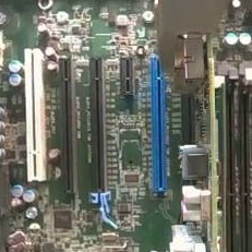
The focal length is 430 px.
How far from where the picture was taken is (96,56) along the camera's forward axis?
0.995ft

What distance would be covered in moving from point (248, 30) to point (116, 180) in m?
0.14

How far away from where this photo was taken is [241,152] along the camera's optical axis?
0.29 m

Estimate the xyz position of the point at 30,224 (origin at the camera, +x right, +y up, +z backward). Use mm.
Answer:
(-65, -67, -296)

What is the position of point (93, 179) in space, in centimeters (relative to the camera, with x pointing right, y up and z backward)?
(-2.2, -3.7, -29.6)

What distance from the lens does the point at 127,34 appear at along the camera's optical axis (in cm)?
30.4

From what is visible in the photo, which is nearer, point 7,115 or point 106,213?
point 106,213

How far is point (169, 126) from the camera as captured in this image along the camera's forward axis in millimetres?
296

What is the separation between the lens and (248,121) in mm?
291

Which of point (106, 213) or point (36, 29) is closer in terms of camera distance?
point (106, 213)

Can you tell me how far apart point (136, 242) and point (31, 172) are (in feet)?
0.28

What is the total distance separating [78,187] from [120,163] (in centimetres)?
3.3

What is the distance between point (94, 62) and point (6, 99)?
0.07 metres

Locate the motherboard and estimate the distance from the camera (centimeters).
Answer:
(117,220), 29.3 centimeters

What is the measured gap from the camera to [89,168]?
0.974 feet

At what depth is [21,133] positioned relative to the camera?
0.30 m

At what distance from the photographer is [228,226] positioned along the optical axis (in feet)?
0.94
